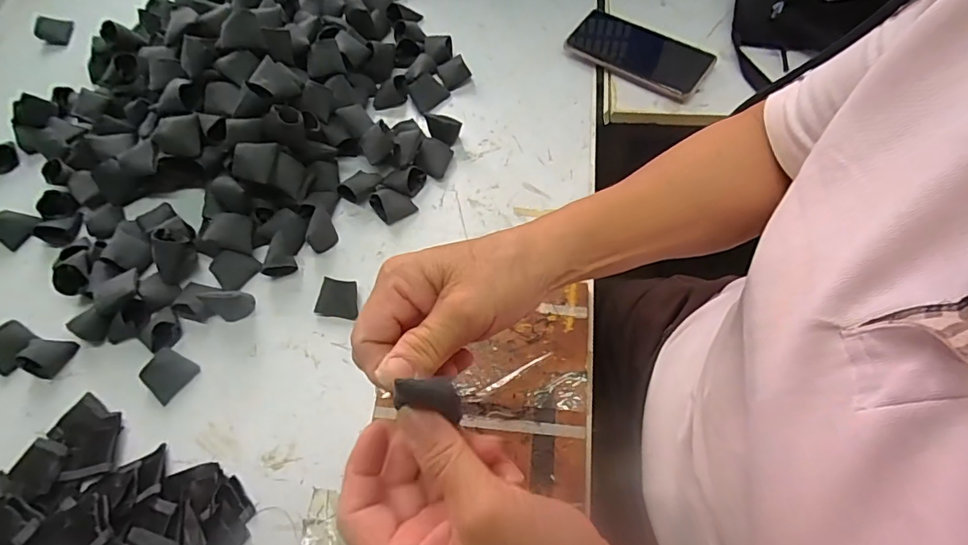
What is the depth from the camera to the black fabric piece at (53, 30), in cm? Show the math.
Edges: (34, 27), (72, 34)
Actual size across the line of sight ~ 5.2 cm
Size in pixels = sqrt((72 - 34)**2 + (34 - 27)**2) = 39 px
Focal length ~ 500 px
Distance = focal length * actual size / size in pixels = 500 * 5.2 / 39 = 66.7 cm
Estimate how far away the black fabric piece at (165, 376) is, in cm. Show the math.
Edges: (156, 398), (194, 362)
Actual size across the line of sight ~ 4.8 cm
Size in pixels = sqrt((194 - 156)**2 + (398 - 362)**2) = 52 px
Distance = focal length * actual size / size in pixels = 500 * 4.8 / 52 = 46.2 cm
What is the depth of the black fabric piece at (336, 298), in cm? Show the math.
Edges: (315, 303), (358, 302)
Actual size across the line of sight ~ 4.1 cm
Size in pixels = sqrt((358 - 315)**2 + (303 - 302)**2) = 43 px
Distance = focal length * actual size / size in pixels = 500 * 4.1 / 43 = 47.7 cm
